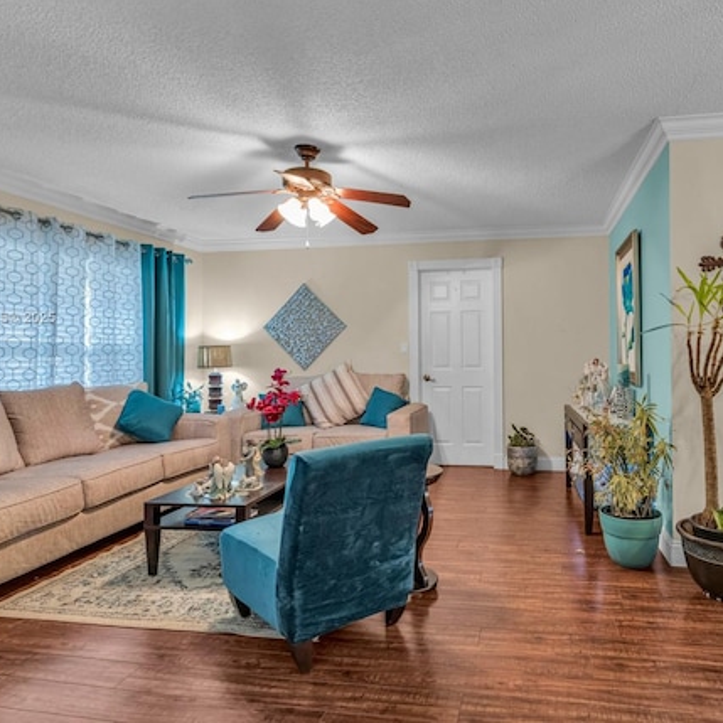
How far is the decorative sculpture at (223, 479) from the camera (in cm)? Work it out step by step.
Endpoints: (223, 459), (218, 500)
Physical size ≈ 22.7 cm
Size in pixels = √((223 - 218)² + (500 - 459)²) = 41 px
Focal length ≈ 600 px
Depth = focal length · physical size / size in pixels = 600 · 22.7 / 41 = 332.2 cm
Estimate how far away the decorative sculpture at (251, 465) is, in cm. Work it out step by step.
Endpoints: (251, 445), (255, 484)
Physical size ≈ 23.9 cm
Size in pixels = √((255 - 251)² + (484 - 445)²) = 39 px
Depth = focal length · physical size / size in pixels = 600 · 23.9 / 39 = 367.7 cm
